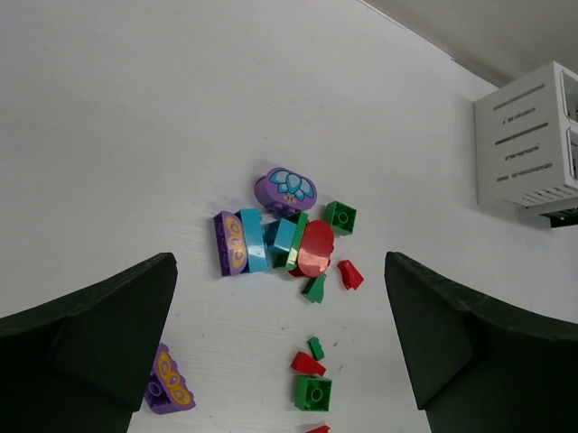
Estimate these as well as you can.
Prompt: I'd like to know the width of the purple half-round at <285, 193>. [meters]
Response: 0.067 m

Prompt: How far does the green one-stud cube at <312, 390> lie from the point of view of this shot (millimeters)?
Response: 364 mm

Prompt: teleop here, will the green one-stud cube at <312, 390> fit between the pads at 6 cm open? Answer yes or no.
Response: yes

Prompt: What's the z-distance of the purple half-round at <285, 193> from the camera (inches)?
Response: 14.8 in

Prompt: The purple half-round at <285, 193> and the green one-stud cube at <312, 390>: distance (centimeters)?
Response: 20.6 cm

